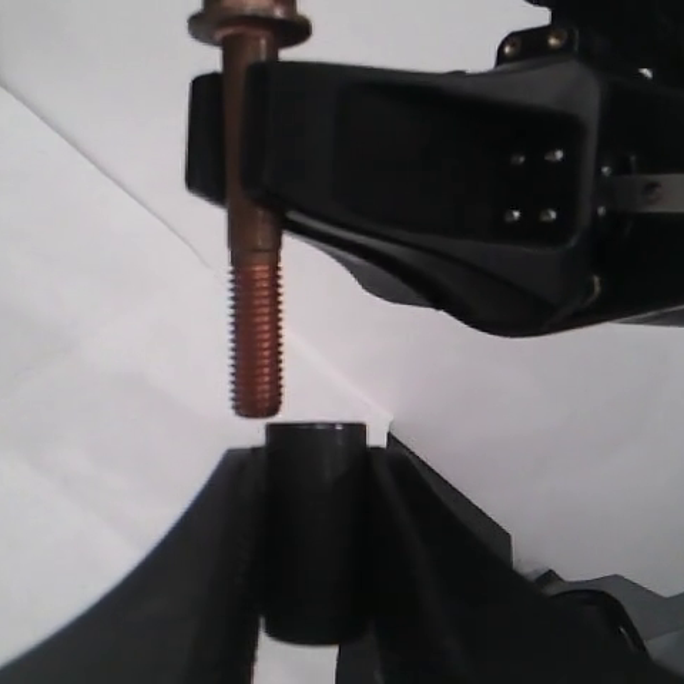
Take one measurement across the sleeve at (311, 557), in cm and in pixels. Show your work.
Real size: about 3.2 cm
Edges: (309, 644), (315, 423)
Apparent size = sqrt((315 - 309)^2 + (644 - 423)^2) = 221 px
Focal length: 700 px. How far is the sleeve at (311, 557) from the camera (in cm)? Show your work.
Depth = focal length * real size / apparent size = 700 * 3.2 / 221 = 10.1 cm
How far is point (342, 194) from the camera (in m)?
0.125
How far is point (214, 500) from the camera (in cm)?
9.6
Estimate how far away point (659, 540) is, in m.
0.745
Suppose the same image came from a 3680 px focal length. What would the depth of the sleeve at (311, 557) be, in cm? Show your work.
Depth = focal length * real size / apparent size = 3680 * 3.2 / 221 = 53.3 cm
